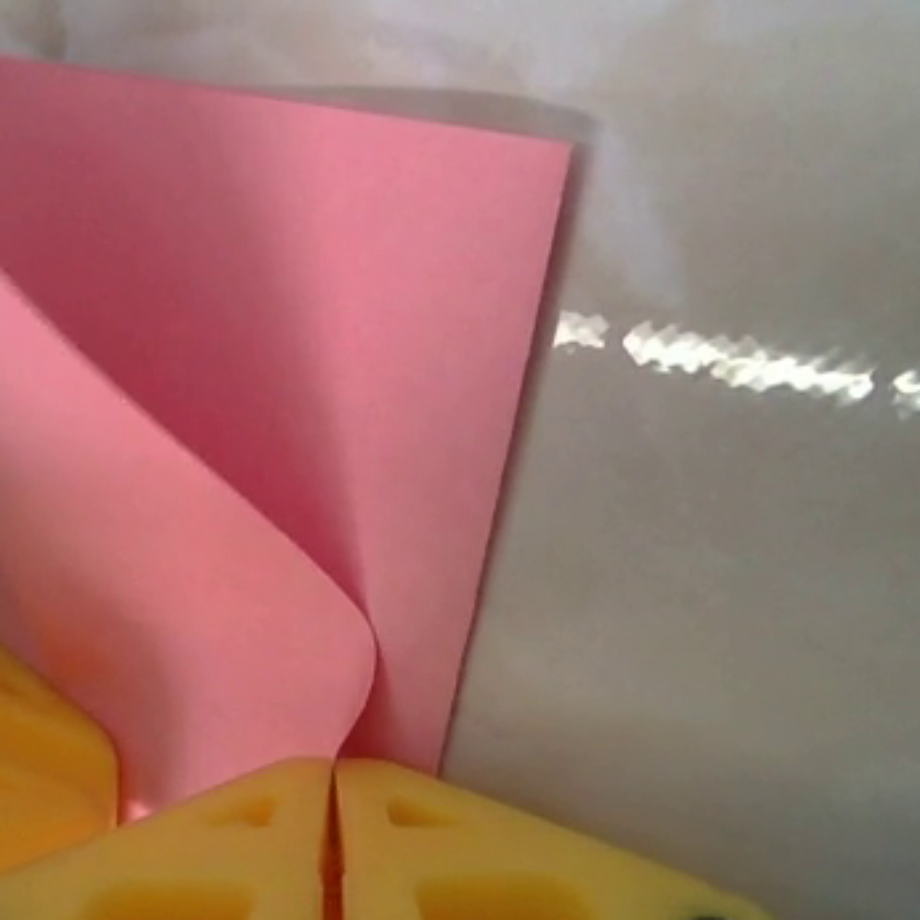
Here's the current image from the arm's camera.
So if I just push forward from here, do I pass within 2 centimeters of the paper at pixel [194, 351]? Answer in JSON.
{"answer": false}
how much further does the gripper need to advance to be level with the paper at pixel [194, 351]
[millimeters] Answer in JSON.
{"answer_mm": 21}
